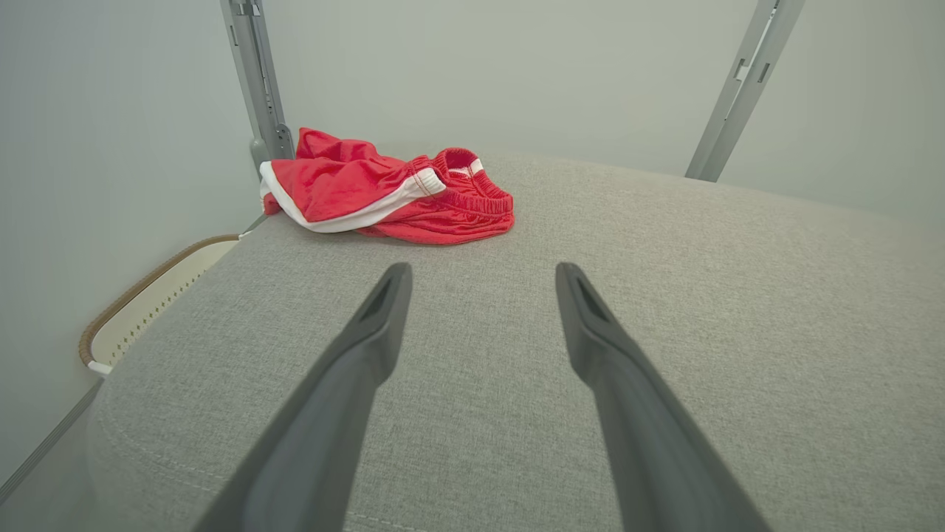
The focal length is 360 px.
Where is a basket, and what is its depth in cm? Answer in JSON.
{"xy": [109, 335], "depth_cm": 47.8}
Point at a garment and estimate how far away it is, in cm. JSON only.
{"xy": [424, 200], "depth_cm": 32.1}
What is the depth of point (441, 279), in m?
0.291
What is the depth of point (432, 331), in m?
0.254
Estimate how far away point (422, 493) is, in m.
0.191
